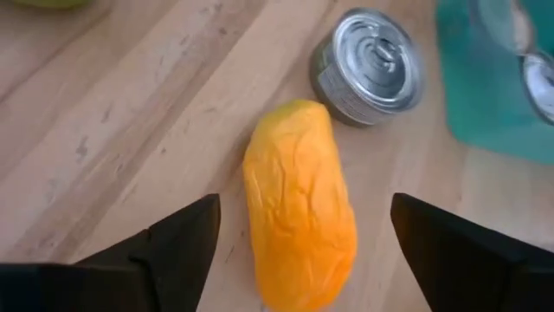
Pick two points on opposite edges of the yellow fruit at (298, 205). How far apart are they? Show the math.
Real span ≈ 5.2 cm
Opposite edges: (249, 211), (348, 200)
Apparent span = sqrt((348 - 249)^2 + (211 - 200)^2) = 100 px
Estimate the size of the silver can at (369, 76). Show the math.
Real span ≈ 7.6 cm
Opposite edges: (338, 23), (391, 115)
Apparent span = sqrt((391 - 338)^2 + (115 - 23)^2) = 106 px
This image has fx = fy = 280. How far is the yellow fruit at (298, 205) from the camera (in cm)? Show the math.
Depth = focal length * real span / apparent span = 280 * 5.2 / 100 = 14.6 cm
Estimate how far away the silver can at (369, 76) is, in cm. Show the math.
Depth = focal length * real span / apparent span = 280 * 7.6 / 106 = 20.1 cm
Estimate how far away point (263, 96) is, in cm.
19.8
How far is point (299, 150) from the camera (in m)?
0.14
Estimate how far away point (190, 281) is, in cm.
7.9
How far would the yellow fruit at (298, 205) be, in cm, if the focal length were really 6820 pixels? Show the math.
Depth = focal length * real span / apparent span = 6820 * 5.2 / 100 = 354.6 cm
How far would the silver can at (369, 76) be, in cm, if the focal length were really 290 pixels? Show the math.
Depth = focal length * real span / apparent span = 290 * 7.6 / 106 = 20.8 cm
